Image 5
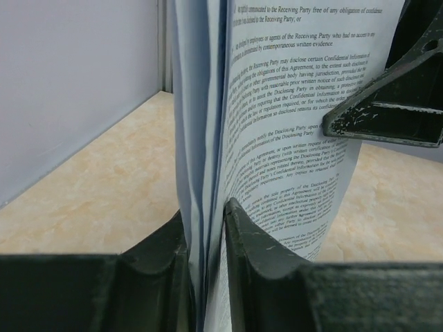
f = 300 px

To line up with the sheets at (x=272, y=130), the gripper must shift right.
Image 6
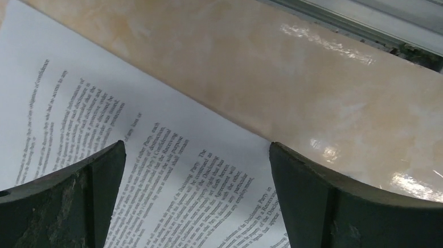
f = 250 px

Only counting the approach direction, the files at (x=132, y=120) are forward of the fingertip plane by 2.4 centimetres.
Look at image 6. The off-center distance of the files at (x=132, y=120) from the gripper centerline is 4.4 centimetres left.
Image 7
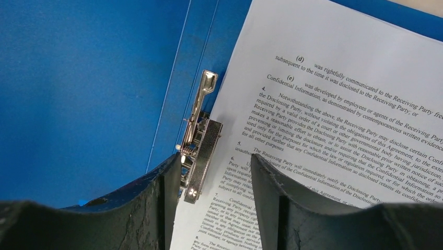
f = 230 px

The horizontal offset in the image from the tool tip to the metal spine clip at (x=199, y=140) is 1.2 centimetres left.
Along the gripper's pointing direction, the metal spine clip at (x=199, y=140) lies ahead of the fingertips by 2.0 centimetres.
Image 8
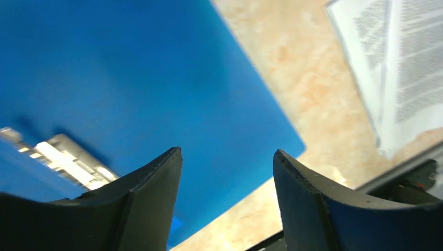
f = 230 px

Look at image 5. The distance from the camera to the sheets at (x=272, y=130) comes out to 18.0 centimetres.
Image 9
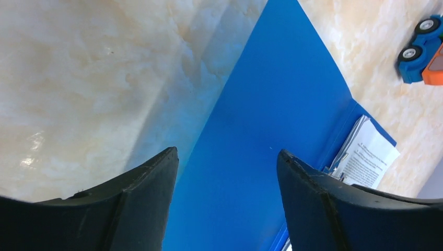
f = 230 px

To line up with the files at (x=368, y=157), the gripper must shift right.
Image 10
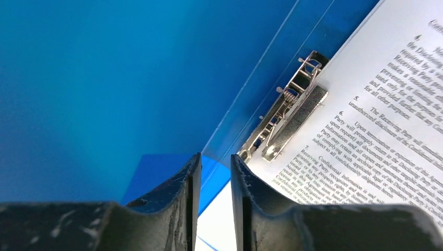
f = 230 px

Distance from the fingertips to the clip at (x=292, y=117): 6.5 centimetres.
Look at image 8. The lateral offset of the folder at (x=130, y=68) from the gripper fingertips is 9.8 centimetres left.
